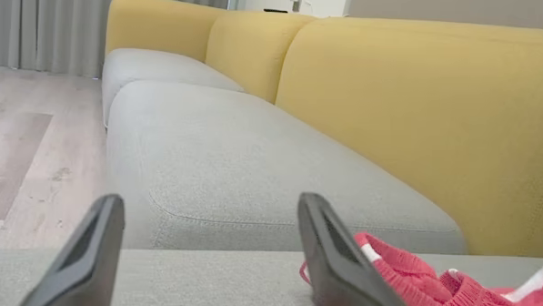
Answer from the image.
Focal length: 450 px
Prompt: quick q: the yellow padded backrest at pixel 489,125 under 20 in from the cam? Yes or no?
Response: no

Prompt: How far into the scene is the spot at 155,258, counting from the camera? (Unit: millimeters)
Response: 395 mm

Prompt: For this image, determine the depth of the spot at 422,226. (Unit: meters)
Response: 0.741 m

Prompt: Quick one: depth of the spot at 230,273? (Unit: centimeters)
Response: 39.0 cm

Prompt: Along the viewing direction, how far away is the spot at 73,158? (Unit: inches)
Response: 62.7 in

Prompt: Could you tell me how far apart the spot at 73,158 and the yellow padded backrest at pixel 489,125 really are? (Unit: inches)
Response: 53.4 in

